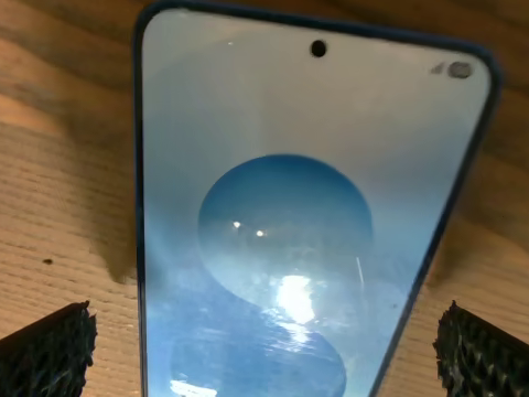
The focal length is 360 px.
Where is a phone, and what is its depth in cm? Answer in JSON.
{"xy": [313, 119], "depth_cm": 7.9}
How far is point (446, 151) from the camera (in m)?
0.08
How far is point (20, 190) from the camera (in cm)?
9.7
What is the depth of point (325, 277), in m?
0.09
